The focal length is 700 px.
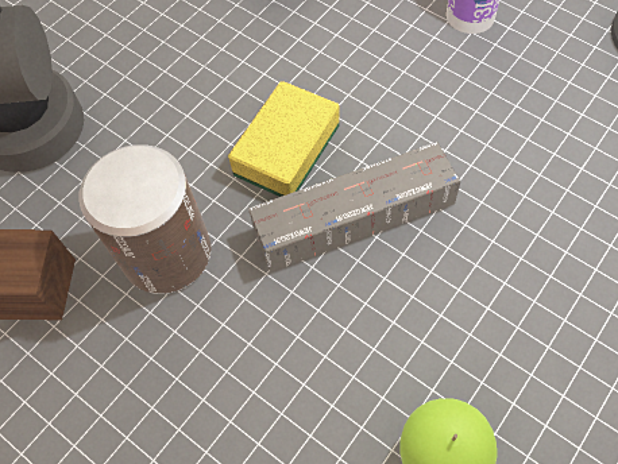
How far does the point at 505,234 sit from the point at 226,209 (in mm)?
236

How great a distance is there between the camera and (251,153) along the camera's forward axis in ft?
1.94

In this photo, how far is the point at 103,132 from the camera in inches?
25.50

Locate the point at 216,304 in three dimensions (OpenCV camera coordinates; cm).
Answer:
(-7.3, 5.7, 56.5)

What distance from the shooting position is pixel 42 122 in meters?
0.61

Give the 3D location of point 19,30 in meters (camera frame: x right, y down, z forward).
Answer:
(-0.221, -0.154, 0.541)

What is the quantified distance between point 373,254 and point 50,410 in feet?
0.90

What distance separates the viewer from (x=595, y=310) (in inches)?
21.45

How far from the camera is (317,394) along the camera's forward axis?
528mm

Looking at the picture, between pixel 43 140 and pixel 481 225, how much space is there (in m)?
0.38

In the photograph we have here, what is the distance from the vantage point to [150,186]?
1.603 feet

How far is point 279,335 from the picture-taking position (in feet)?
1.80

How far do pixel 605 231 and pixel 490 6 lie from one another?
0.781 ft

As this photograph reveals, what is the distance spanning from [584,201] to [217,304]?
31.9 centimetres

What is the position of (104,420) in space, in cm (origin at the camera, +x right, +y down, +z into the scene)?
(-15.0, 13.8, 52.8)

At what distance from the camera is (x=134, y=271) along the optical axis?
53.3cm

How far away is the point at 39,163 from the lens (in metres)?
0.62
